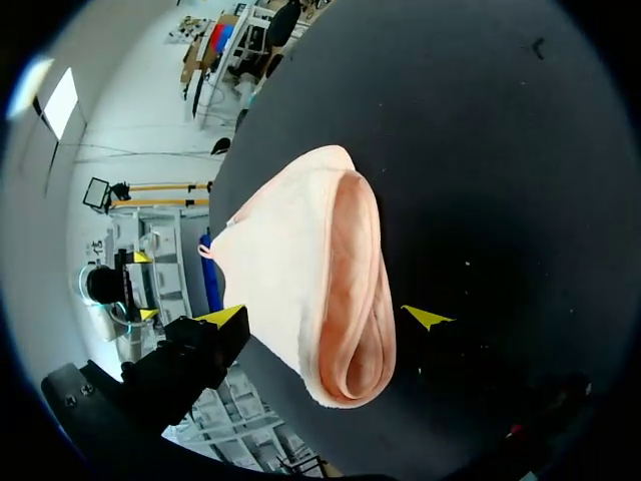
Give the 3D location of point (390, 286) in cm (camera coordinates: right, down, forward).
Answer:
(4.0, 3.0, 12.3)

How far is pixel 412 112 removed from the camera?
0.10 meters

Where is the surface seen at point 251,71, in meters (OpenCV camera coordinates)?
(-1.022, -2.307, 2.133)

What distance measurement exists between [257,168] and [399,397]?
0.31 meters

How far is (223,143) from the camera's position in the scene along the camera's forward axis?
4.130ft

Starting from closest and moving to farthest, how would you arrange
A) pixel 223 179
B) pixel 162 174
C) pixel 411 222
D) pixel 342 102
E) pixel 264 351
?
pixel 411 222 → pixel 342 102 → pixel 264 351 → pixel 223 179 → pixel 162 174

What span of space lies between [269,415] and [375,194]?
3073 mm

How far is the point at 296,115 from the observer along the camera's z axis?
0.635 ft

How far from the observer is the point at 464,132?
0.250 ft

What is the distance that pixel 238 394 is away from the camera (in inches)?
72.15

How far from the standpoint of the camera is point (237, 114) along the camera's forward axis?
2234 millimetres

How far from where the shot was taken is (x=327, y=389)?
0.10 m

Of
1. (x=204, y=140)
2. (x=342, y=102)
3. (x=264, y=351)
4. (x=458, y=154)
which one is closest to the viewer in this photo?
(x=458, y=154)

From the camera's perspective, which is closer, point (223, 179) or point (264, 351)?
point (264, 351)

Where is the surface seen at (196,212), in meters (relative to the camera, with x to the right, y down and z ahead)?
(-1.244, -0.237, 1.766)

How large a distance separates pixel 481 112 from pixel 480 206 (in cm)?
4.7

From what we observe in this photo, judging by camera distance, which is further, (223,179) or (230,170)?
(223,179)

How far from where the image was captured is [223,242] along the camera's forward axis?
0.33 m

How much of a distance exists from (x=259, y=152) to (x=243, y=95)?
2.60 metres

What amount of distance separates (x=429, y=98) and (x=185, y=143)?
8.869 ft

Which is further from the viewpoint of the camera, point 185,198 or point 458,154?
point 185,198

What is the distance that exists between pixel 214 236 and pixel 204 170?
6.255 feet

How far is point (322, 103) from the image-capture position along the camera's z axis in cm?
15.9
